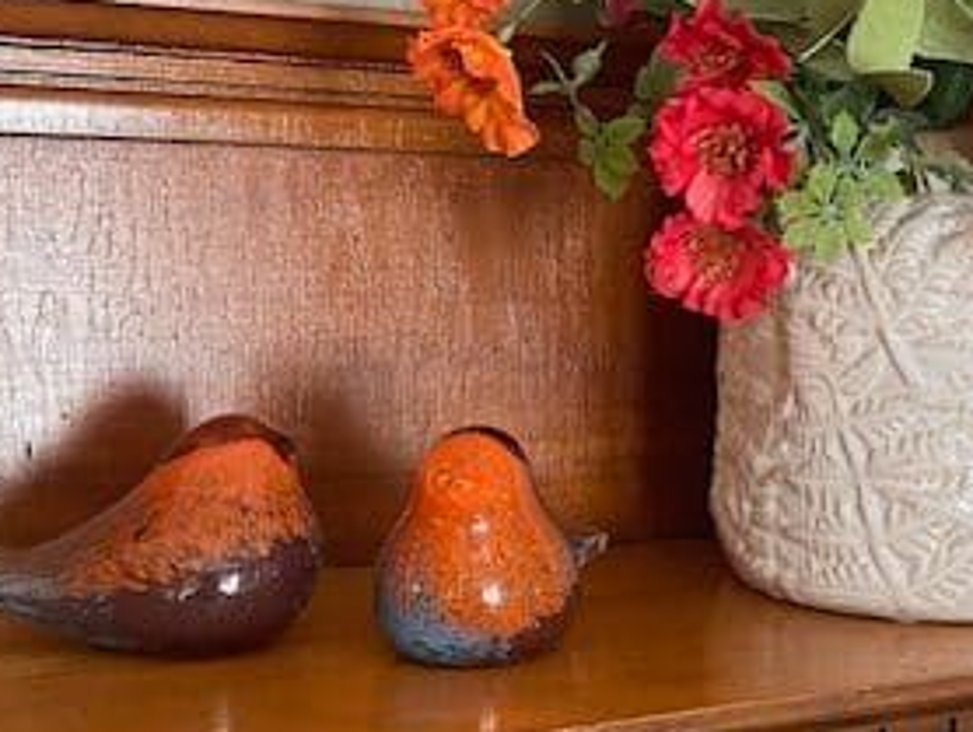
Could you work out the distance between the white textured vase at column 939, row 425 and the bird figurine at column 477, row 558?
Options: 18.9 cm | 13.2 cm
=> 18.9 cm
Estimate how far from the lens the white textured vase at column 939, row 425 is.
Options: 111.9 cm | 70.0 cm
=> 111.9 cm
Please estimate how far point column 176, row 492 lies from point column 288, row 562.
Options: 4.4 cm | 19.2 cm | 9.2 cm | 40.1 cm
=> 4.4 cm
